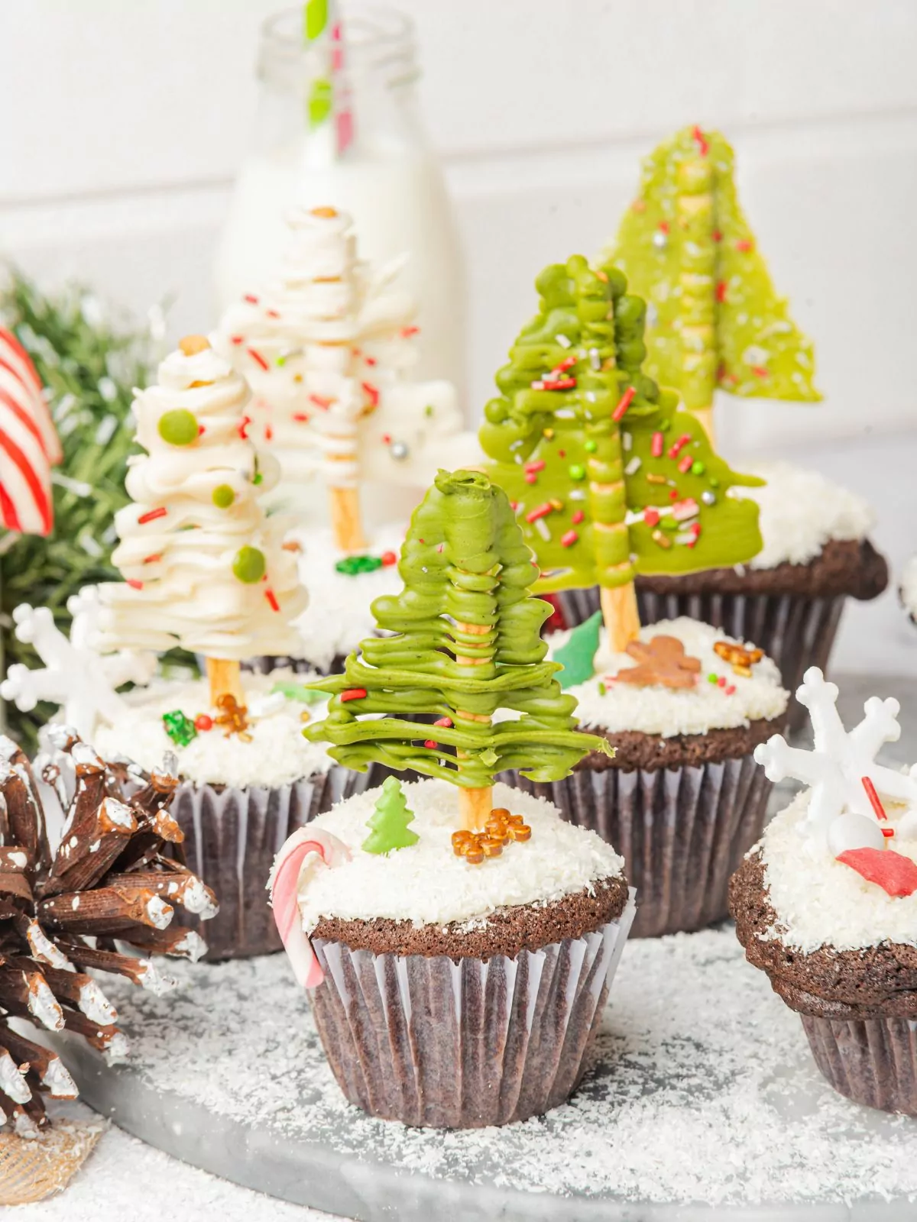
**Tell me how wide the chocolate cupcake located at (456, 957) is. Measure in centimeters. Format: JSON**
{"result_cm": 7.3}

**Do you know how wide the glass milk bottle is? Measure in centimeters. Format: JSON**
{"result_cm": 6.3}

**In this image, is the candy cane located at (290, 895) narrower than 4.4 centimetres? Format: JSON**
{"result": true}

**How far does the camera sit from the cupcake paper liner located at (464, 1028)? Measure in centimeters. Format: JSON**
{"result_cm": 57.1}

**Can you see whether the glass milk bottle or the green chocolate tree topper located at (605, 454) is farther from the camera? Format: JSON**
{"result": "glass milk bottle"}

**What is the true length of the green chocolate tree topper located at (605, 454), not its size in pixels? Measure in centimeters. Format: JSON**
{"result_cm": 8.8}

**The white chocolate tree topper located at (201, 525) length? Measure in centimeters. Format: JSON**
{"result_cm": 8.2}

